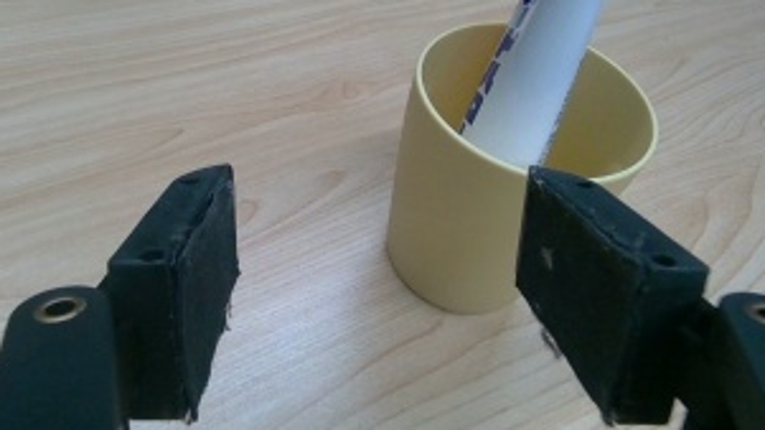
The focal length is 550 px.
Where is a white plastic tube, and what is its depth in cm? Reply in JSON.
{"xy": [517, 105], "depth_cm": 19.4}
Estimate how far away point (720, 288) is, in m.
0.27
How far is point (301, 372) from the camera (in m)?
0.22
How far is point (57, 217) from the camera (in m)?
0.26
